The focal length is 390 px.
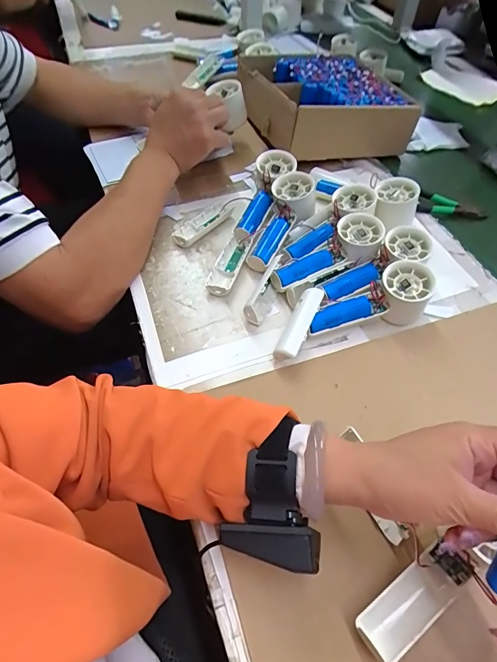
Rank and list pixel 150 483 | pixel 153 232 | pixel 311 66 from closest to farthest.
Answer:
pixel 150 483, pixel 153 232, pixel 311 66

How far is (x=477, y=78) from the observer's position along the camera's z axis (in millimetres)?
890

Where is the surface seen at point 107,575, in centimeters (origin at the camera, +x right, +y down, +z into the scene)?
(-8.7, 15.1, 24.0)

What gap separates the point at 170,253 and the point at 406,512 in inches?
16.06

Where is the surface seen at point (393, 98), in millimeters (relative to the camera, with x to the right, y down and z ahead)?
(241, -387, 642)

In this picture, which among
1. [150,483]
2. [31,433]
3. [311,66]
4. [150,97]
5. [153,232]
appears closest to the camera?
[31,433]

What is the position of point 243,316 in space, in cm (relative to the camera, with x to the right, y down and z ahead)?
(-0.5, -1.6, 45.6)

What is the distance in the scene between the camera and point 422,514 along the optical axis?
23.2cm

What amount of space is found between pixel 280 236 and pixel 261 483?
0.332m

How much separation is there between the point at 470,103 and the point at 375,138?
37.3 centimetres

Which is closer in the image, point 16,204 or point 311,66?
point 16,204

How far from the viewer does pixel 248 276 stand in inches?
19.45

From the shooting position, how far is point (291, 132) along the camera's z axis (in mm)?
575

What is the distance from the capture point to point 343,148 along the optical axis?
2.060ft

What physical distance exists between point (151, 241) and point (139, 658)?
1.426ft

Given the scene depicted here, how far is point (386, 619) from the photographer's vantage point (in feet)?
0.906

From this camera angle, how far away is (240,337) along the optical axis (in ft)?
1.448

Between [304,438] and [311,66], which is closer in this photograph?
[304,438]

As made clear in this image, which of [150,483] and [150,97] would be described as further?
[150,97]

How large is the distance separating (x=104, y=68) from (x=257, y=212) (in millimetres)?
562

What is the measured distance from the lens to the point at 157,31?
0.951 metres

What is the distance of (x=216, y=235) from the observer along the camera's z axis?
542 mm
